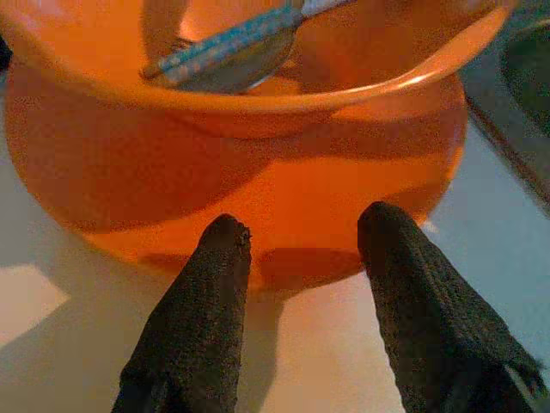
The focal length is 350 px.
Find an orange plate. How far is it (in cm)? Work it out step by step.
Position in the image: (129, 176)
Edge pixels: (18, 172), (447, 185)
Size in pixels = sqrt((447 - 18)**2 + (185 - 172)**2) = 429 px
Actual size ~ 16.3 cm
Depth = focal length * actual size / size in pixels = 350 * 16.3 / 429 = 13.3 cm
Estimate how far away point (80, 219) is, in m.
0.118
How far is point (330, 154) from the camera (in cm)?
15.7
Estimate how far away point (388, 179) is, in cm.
14.8
